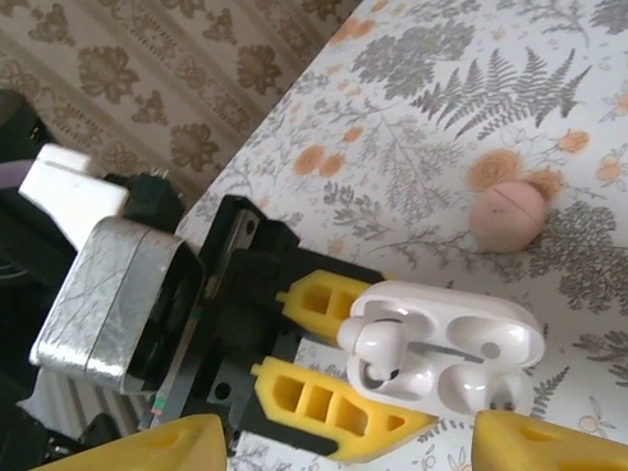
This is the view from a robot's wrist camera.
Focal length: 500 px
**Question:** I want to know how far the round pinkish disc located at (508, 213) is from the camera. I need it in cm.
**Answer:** about 30.8 centimeters

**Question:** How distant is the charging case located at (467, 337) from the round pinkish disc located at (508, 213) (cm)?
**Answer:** about 17.9 centimeters

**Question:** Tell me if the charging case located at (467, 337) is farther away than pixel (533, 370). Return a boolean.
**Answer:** false

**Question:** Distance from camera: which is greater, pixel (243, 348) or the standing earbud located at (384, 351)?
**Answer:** pixel (243, 348)

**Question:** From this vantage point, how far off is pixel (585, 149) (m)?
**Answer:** about 0.323 meters

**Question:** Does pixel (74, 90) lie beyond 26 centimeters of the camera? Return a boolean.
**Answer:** true

